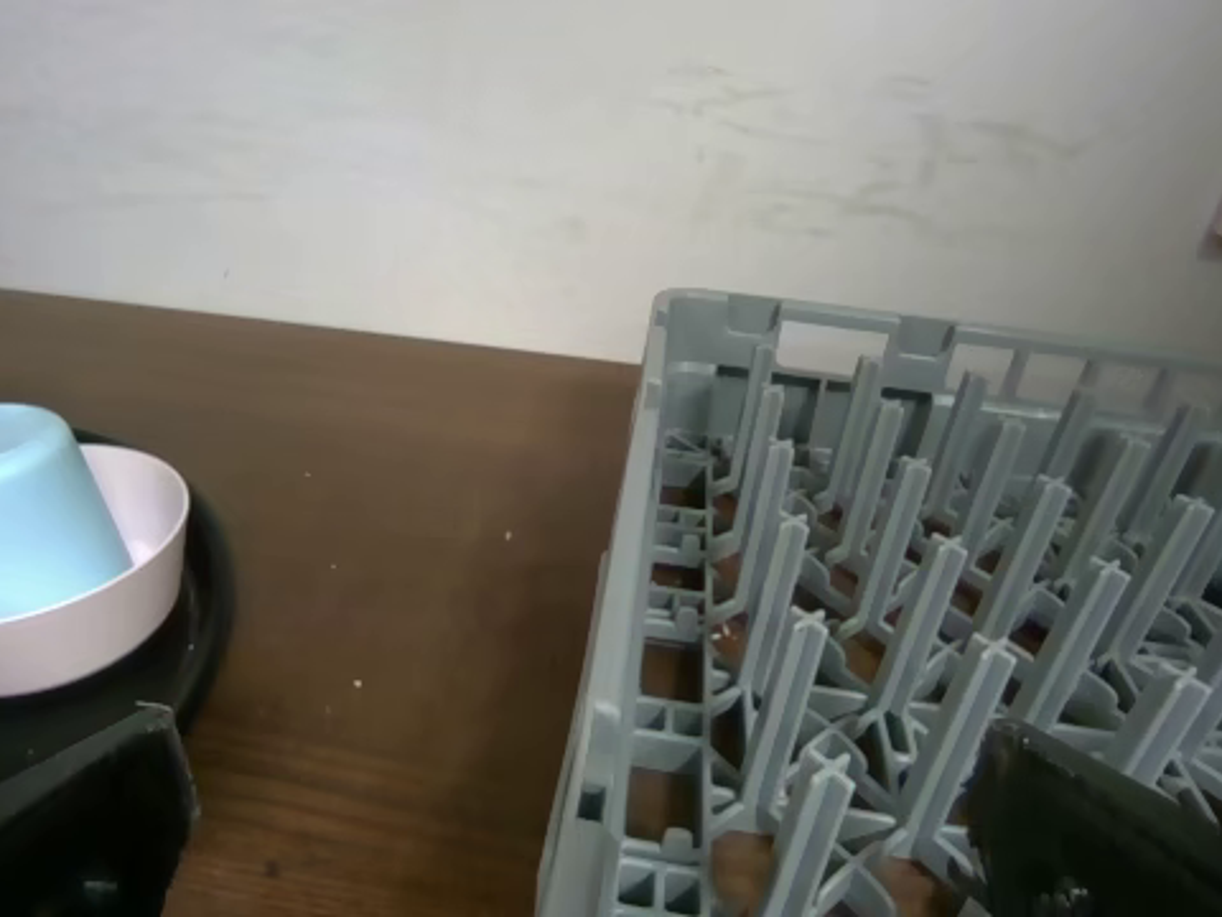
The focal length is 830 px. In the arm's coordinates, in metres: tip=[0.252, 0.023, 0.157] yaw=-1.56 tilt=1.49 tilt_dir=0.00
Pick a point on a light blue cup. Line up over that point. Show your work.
Light blue cup: at (11, 546)
Spot straight below the gripper: below the image
Error right in the image ≈ -0.191 m
Error up in the image ≈ 0.166 m
Image right, in the arm's axes = (cos(yaw), sin(yaw)) = (cos(-1.56), sin(-1.56)) = (0.011, -1.000)
Image up, in the arm's axes = (-sin(yaw), cos(yaw)) = (1.000, 0.011)
Move = error right × image right + error up × image up = -0.191 × (0.011, -1.000) + 0.166 × (1.000, 0.011) = (0.164, 0.193) m
New position = tip + move = (0.252, 0.023) + (0.164, 0.193) = (0.416, 0.216) m
Length of the move = √(0.164² + 0.193²) = 0.253 m
Already lined up (within 0.02 m)? 0.253 ≥ 0.02, so no
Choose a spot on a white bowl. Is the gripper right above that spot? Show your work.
White bowl: at (21, 653)
Spot straight below the gripper: below the image
Error right in the image ≈ -0.183 m
Error up in the image ≈ 0.145 m
Image right, in the arm's axes = (cos(yaw), sin(yaw)) = (cos(-1.56), sin(-1.56)) = (0.011, -1.000)
Image up, in the arm's axes = (-sin(yaw), cos(yaw)) = (1.000, 0.011)
Move = error right × image right + error up × image up = -0.183 × (0.011, -1.000) + 0.145 × (1.000, 0.011) = (0.143, 0.185) m
New position = tip + move = (0.252, 0.023) + (0.143, 0.185) = (0.395, 0.208) m
Length of the move = √(0.143² + 0.185²) = 0.234 m
Lined up (within 0.02 m)? 0.234 ≥ 0.02, so no
